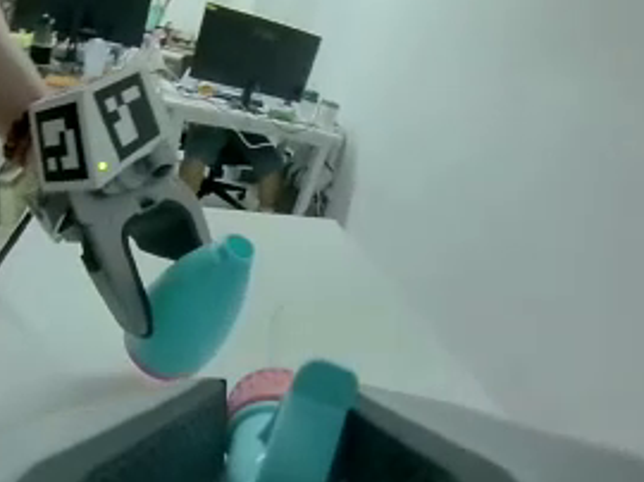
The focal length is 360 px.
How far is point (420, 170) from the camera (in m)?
1.45
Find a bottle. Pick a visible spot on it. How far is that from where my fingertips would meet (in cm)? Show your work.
Where the fingertips would meet: pixel (256, 370), depth ~ 10.7 cm
Bottle: pixel (189, 299), depth ~ 25.4 cm
Forward = object depth - fingertip depth = 25.4 - 10.7 = 14.7 cm
Right of the fingertips ~ -5.8 cm
Down from the fingertips ~ 1.9 cm
Straight-line distance = sqrt(forward**2 + right**2 + down**2) = sqrt(14.7**2 + (-5.8)**2 + 1.9**2) = 15.9 cm
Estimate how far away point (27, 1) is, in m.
1.28
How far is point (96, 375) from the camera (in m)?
0.30
